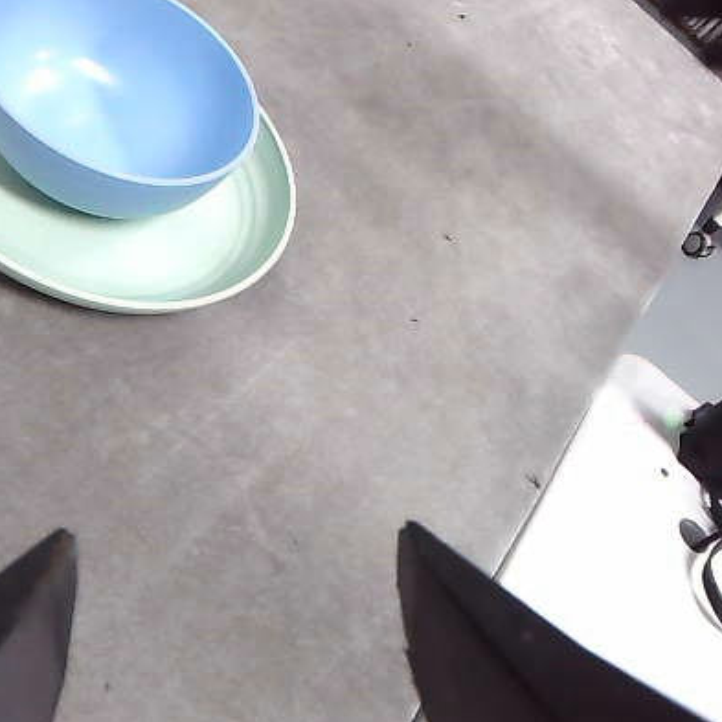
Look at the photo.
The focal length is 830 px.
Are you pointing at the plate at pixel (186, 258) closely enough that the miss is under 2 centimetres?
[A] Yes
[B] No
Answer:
[B] No
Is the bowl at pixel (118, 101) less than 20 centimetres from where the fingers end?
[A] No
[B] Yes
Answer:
[A] No
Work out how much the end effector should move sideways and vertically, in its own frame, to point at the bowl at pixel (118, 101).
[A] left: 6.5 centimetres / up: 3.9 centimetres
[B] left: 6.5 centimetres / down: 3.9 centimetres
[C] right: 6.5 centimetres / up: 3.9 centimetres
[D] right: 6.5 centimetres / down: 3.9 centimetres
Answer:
[A] left: 6.5 centimetres / up: 3.9 centimetres
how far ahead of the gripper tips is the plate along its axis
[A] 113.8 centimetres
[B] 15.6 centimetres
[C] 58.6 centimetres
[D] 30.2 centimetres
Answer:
[D] 30.2 centimetres
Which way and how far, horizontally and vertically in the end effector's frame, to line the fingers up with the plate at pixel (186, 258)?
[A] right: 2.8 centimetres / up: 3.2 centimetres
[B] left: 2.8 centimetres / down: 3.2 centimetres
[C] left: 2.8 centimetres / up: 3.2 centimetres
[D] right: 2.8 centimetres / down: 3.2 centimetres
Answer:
[B] left: 2.8 centimetres / down: 3.2 centimetres
